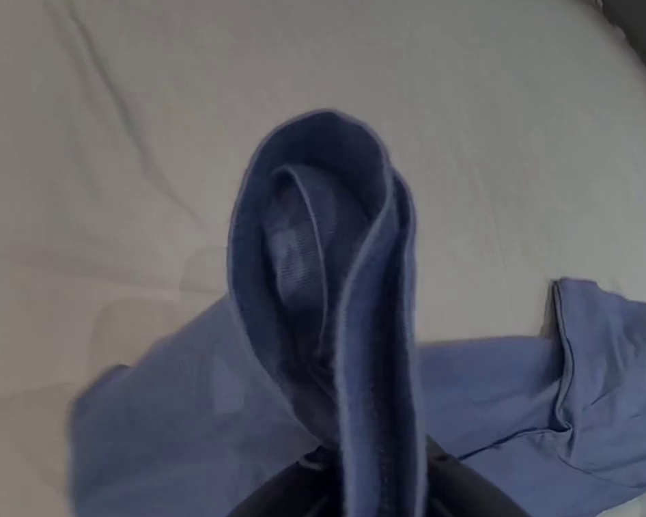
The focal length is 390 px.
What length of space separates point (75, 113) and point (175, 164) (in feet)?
0.285

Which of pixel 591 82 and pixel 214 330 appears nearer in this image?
pixel 214 330

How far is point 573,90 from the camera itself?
46.4 cm

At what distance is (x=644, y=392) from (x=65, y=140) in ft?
1.559

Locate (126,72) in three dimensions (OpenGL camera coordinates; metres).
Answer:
(-0.146, 0.133, -0.241)

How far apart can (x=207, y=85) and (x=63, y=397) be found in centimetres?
21.8

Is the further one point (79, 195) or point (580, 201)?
point (580, 201)

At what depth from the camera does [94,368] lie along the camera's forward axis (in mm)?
163

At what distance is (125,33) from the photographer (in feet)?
0.844

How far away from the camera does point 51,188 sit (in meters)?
0.192

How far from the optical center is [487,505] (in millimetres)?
63

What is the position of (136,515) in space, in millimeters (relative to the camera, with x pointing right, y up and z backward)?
(-87, -111, -136)

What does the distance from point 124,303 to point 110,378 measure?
38mm

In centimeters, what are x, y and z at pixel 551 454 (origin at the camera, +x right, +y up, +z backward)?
(14.6, -13.0, -20.2)

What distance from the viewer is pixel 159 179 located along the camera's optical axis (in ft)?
0.705

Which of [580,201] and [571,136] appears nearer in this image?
[580,201]

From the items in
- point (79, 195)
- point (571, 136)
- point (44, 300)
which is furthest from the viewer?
point (571, 136)

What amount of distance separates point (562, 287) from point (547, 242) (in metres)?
0.046

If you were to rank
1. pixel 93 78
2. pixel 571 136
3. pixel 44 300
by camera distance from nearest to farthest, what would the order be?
pixel 44 300
pixel 93 78
pixel 571 136

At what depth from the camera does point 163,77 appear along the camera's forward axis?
0.248 metres

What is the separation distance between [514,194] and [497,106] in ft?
0.396

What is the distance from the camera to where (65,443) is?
14.3 cm

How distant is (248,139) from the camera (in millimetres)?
245
